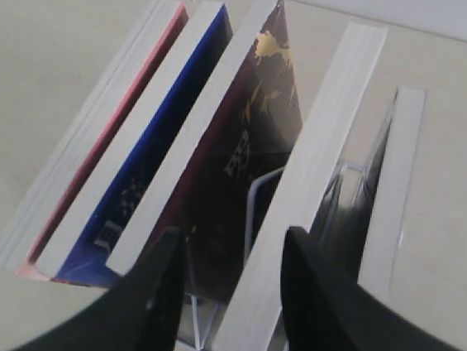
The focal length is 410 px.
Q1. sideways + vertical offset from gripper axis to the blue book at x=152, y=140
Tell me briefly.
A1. That's 0.037 meters left and 0.010 meters up.

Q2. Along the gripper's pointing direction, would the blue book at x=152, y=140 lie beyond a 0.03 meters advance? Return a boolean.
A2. true

